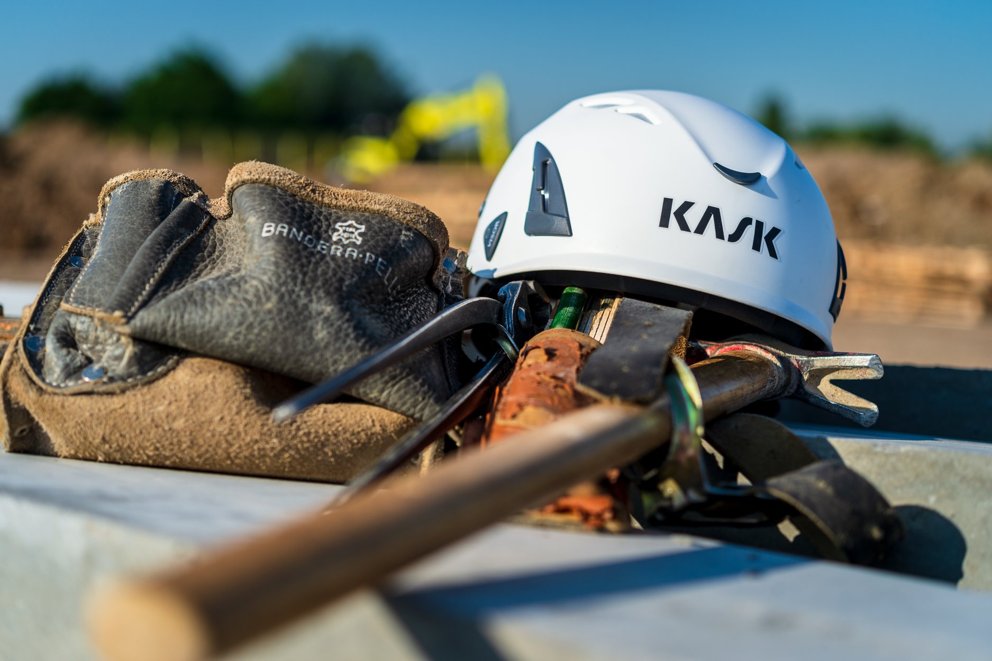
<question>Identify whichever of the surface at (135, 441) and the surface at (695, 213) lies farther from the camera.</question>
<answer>the surface at (695, 213)</answer>
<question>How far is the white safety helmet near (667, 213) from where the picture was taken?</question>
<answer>about 939 millimetres</answer>
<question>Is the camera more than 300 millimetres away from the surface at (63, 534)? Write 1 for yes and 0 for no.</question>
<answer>1</answer>
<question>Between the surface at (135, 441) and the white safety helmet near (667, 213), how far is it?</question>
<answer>about 410 millimetres</answer>
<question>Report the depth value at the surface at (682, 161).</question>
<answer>about 955 millimetres</answer>
